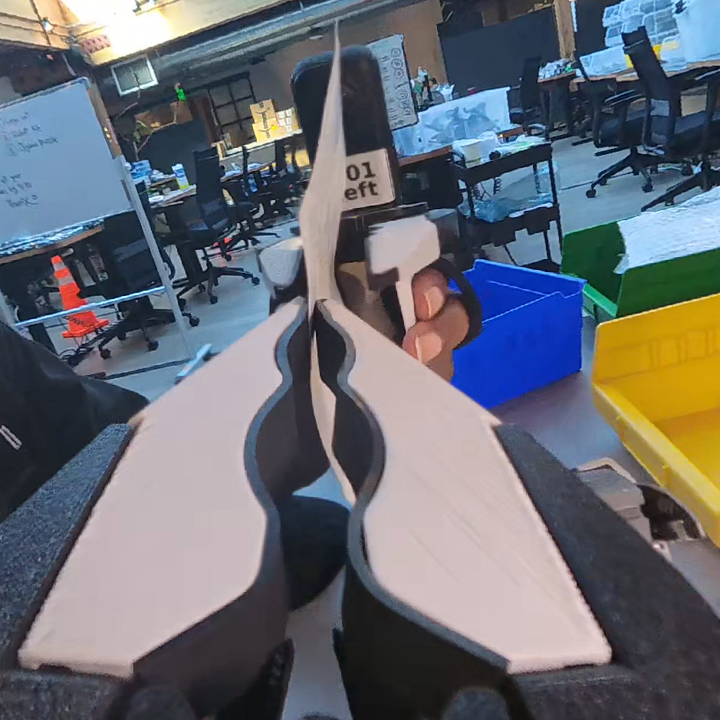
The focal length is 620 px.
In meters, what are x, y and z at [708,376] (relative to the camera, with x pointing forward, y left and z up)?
(0.555, -0.300, -0.015)

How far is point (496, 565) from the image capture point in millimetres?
74

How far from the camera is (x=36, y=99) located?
9.100 feet

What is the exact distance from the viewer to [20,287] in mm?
3542

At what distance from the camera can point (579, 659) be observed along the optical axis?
0.213 ft

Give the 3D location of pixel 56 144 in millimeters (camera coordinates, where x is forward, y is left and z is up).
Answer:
(2836, 1437, 1010)

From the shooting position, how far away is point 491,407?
0.676 m

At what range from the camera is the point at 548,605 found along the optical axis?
7.0cm

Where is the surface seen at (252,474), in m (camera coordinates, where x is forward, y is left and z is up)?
(0.085, 0.015, -0.016)

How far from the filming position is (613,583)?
0.073 meters

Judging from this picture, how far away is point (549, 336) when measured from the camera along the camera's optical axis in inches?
26.28

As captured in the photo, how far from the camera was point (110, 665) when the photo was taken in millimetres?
61
